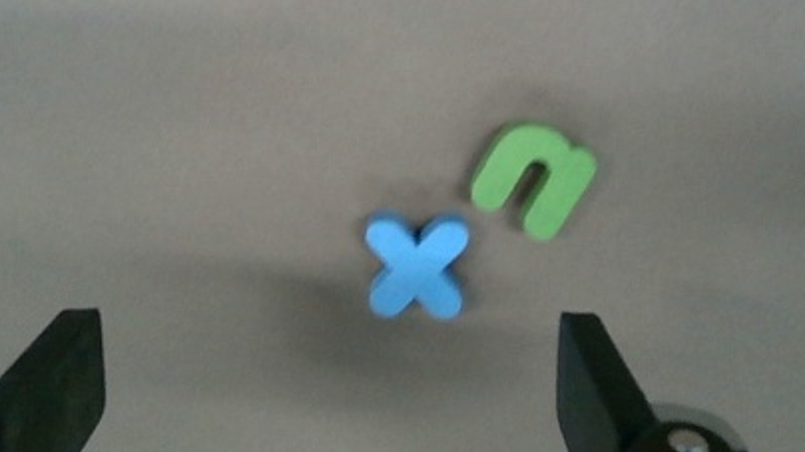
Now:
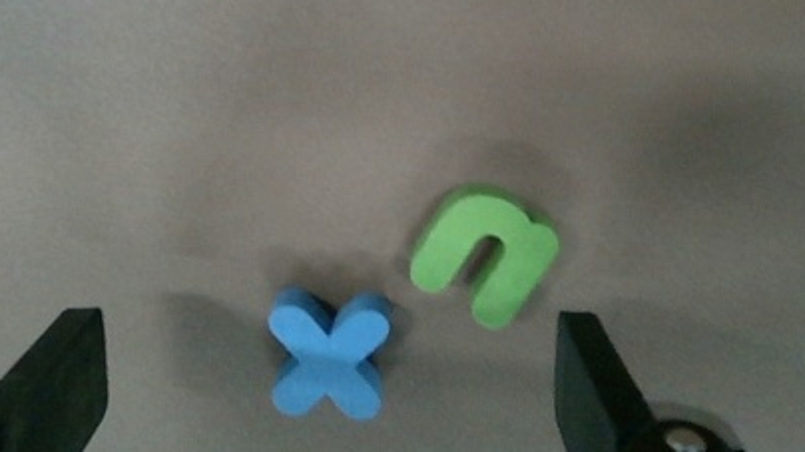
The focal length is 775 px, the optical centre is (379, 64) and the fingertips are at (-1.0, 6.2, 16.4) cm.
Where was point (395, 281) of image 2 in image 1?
[462, 202]
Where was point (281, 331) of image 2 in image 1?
[376, 244]
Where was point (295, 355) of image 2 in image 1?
[389, 264]
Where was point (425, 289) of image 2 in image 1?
[485, 207]
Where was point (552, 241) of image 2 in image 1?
[591, 164]
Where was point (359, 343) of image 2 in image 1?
[443, 252]
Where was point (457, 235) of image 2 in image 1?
[509, 161]
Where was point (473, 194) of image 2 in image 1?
[521, 126]
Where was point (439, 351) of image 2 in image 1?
[503, 259]
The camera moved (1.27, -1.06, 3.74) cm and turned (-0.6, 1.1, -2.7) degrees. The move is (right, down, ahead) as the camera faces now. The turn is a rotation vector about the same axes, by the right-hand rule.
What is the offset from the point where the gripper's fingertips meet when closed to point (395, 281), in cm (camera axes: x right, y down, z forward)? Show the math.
Match in image 1: (462, 202)
Lens distortion: small
Without the rotation = (462, 202) rotated by (0.6, -1.1, 2.7) degrees = (440, 197)
Parallax in y = 197 - 281 = -84 px
Pixels from centre = 197 - 64 = 133 px
Depth = (focal length · move down - pixels from centre · move ahead) / parallax = (775 · (-1.06) - 133 · 3.74) / (-84) = (-821.5 - 497.42) / (-84) = -1318.92 / (-84) = 15.7 cm
Right of the camera = (x - centre x) · depth / focal length = (395 - 379) · 15.7 / 775 = 0.3 cm
Down from the camera = (y - centre y) · depth / focal length = (281 - 64) · 15.7 / 775 = 4.4 cm
From the fingertips = (right, down, depth) - fingertips = (0.3, 4.4, 15.7) - (-1.0, 6.2, 16.4) = (1.3, -1.8, -0.7) cm
Between the fingers? no
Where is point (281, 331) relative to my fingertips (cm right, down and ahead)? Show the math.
Match in image 1: (376, 244)
Lens distortion: small
Without the rotation = (376, 244) rotated by (0.6, -1.1, 2.7) degrees = (353, 235)
Parallax in y = 235 - 331 = -96 px
Pixels from centre = 235 - 64 = 171 px
Depth = (focal length · move down - pixels from centre · move ahead) / parallax = (775 · (-1.06) - 171 · 3.74) / (-96) = (-821.5 - 639.54) / (-96) = -1461.04 / (-96) = 15.2 cm
Right of the camera = (x - centre x) · depth / focal length = (281 - 379) · 15.2 / 775 = -1.9 cm
Down from the camera = (y - centre y) · depth / focal length = (331 - 64) · 15.2 / 775 = 5.2 cm
From the fingertips = (right, down, depth) - fingertips = (-1.9, 5.2, 15.2) - (-1.0, 6.2, 16.4) = (-0.9, -1.0, -1.2) cm
Between the fingers? maybe
